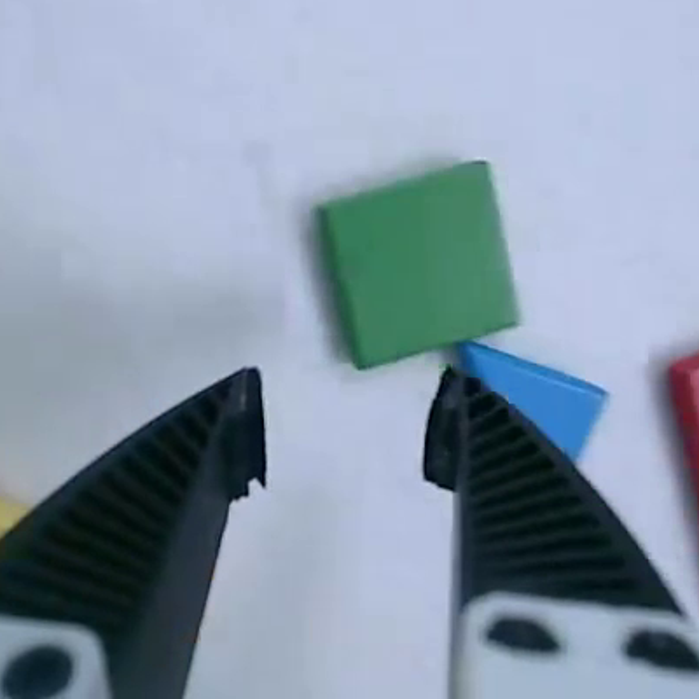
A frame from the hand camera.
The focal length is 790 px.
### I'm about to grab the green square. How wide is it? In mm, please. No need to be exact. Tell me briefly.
36 mm wide.

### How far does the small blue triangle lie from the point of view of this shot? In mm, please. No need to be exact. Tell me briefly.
171 mm, roughly.

